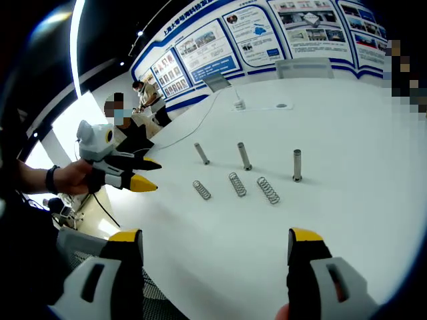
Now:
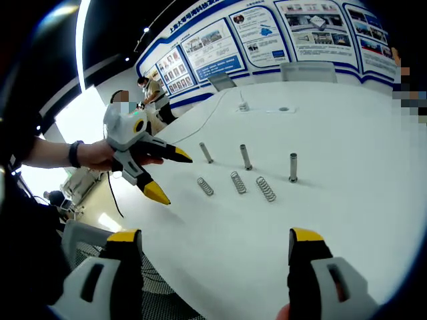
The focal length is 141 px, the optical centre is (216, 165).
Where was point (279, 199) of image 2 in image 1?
[282, 200]
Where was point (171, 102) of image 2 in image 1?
[167, 105]
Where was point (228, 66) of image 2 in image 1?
[223, 67]
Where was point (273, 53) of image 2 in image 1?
[268, 51]
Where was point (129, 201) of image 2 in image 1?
[127, 208]
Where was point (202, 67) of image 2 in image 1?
[197, 69]
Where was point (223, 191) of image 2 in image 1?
[221, 193]
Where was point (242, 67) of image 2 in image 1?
[237, 67]
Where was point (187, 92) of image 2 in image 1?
[183, 94]
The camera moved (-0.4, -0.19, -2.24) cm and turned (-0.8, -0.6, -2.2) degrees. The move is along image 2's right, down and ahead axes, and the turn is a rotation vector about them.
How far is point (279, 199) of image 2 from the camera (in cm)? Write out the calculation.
Match in image 1: (282, 200)
Lens distortion: too large to triangulate
Depth ≈ 21.4 cm
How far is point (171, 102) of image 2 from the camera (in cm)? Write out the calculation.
Match in image 1: (167, 105)
Lens distortion: too large to triangulate
Depth ≈ 363.8 cm
